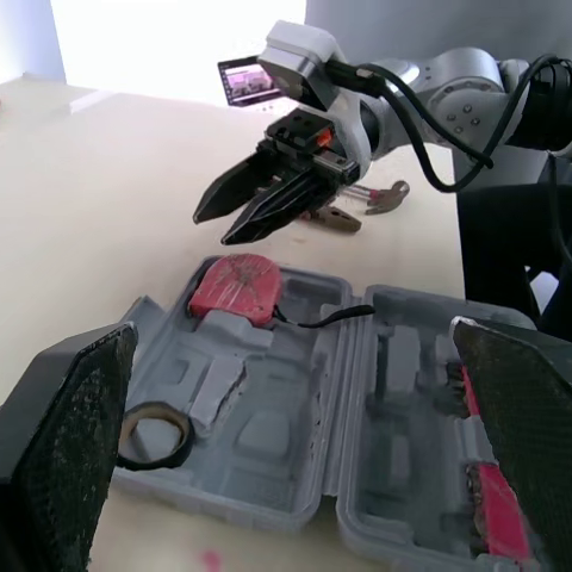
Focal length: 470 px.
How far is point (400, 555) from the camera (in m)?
0.192
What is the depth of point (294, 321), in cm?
32.3
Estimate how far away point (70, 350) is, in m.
0.076
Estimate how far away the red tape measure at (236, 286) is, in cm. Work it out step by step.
True size ~ 5.7 cm
Edges: (201, 282), (280, 293)
Apparent size = sqrt((280 - 201)**2 + (293 - 282)**2) = 80 px
Depth = focal length * true size / apparent size = 470 * 5.7 / 80 = 33.5 cm
